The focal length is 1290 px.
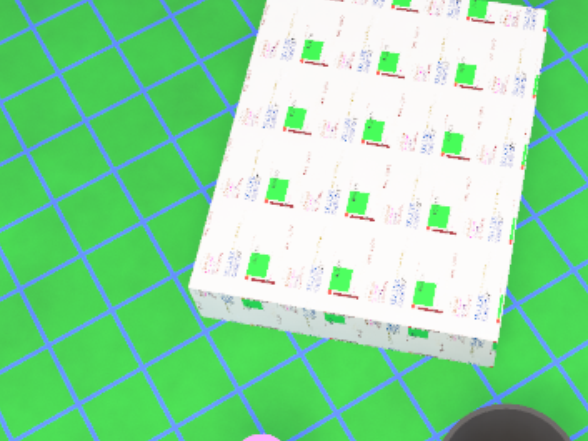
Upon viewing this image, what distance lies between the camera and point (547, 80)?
2.949 ft

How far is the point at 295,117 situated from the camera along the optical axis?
0.84 m

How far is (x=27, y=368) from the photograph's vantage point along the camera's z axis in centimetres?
85.1

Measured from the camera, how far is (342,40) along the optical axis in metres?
0.86

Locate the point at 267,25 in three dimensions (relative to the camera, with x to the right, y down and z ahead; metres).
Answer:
(-0.018, -0.132, 0.870)

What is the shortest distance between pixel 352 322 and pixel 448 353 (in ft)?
0.22

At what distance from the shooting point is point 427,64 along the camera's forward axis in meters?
0.85

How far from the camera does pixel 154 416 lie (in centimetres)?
83.0

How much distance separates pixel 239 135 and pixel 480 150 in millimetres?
157

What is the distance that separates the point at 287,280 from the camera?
0.80m

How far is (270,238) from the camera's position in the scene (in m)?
0.81

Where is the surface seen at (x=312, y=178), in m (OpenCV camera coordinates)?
(0.012, -0.027, 0.823)

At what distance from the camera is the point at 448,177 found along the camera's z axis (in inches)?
32.09

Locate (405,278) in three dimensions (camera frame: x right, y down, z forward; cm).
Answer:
(6.8, 3.6, 79.1)
